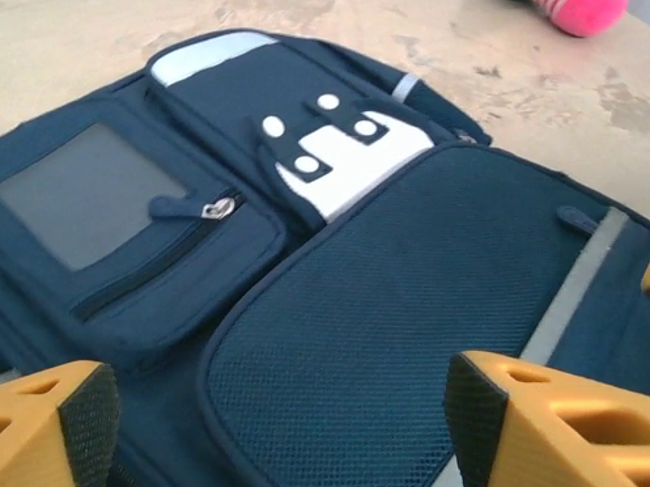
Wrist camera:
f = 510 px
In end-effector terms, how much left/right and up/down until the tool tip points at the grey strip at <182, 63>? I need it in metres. Correction is 0.066 m left and 0.000 m up.
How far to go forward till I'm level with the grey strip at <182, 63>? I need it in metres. About 0.276 m.
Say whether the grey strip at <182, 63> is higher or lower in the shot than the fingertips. The grey strip at <182, 63> is higher in the shot.
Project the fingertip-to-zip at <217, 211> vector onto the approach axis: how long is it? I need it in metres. Looks like 0.169 m.
